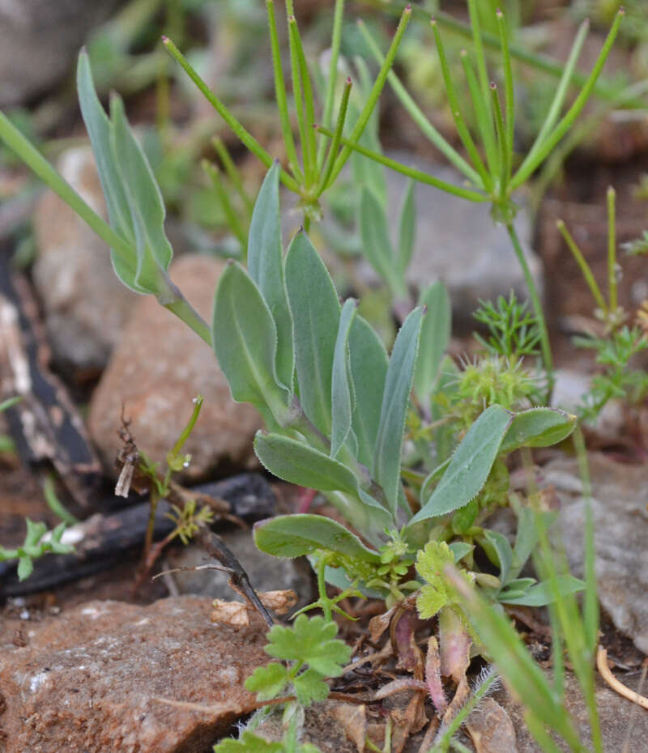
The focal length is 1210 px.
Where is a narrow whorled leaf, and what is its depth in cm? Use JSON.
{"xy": [272, 269], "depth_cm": 24.3}
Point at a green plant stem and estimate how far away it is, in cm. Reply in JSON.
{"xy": [571, 112], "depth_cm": 27.0}
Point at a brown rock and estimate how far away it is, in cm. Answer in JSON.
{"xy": [78, 273], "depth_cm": 42.0}
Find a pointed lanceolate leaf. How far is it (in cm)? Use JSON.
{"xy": [106, 172], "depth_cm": 24.6}
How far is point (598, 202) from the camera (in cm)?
43.8
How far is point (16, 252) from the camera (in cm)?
44.9
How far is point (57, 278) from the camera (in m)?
0.423
